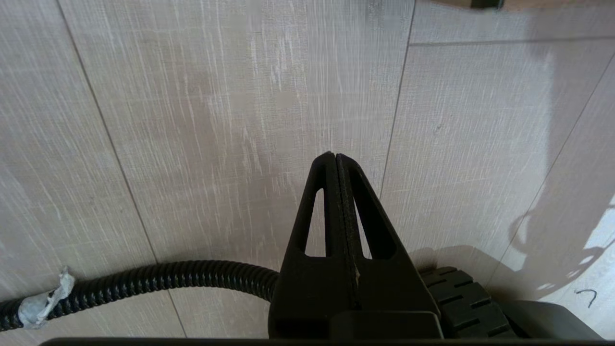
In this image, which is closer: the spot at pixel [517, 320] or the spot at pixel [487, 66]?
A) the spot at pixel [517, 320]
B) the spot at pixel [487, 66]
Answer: B)
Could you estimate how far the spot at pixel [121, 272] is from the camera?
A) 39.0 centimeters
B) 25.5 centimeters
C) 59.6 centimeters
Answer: B)
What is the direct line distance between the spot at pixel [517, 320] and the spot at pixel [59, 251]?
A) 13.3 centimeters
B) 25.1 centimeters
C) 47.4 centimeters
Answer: C)
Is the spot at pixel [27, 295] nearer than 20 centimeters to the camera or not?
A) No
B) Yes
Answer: A)
